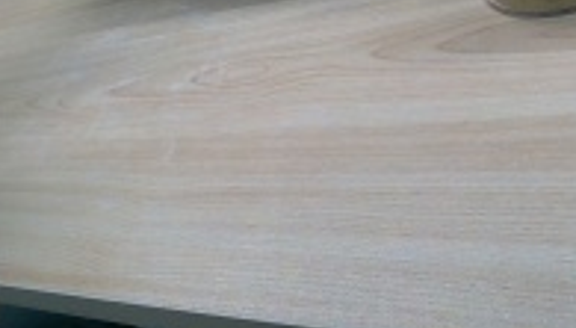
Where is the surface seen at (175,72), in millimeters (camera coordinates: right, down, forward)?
(-71, -58, 401)

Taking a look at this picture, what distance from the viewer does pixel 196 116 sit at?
1.162 feet

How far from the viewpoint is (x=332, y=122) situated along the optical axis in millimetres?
305

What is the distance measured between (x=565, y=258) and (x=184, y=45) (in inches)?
11.29

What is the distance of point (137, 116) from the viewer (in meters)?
0.38

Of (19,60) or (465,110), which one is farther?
(19,60)

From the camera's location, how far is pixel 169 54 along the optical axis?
42.3 cm

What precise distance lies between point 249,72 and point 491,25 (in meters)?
0.13

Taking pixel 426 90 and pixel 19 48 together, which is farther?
pixel 19 48

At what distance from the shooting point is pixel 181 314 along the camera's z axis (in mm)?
253

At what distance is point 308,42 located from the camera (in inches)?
14.51

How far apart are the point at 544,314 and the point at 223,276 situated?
4.65 inches

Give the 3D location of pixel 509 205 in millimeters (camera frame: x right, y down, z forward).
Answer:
(77, 14, 233)

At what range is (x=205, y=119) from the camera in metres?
0.35

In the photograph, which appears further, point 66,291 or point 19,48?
point 19,48

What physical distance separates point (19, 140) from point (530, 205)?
0.32 m

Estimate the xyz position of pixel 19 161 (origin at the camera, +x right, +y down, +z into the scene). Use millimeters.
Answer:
(-170, -2, 392)

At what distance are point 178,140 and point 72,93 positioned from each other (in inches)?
5.33

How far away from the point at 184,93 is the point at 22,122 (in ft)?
0.44

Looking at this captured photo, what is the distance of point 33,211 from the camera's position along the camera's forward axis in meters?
0.34

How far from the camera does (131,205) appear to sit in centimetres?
31.4
